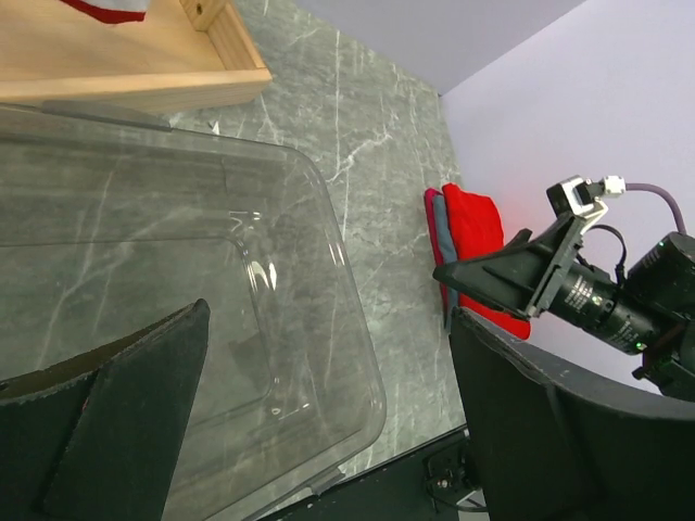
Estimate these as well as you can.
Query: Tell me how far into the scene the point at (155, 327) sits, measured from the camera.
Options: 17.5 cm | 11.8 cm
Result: 11.8 cm
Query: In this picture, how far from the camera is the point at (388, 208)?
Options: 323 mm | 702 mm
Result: 702 mm
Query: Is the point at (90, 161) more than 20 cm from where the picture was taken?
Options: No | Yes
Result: Yes
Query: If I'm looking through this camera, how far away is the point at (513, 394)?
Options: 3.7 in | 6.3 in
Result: 3.7 in
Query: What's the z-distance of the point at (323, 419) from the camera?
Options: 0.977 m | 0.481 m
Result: 0.481 m
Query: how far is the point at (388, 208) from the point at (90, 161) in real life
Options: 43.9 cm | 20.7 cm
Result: 43.9 cm
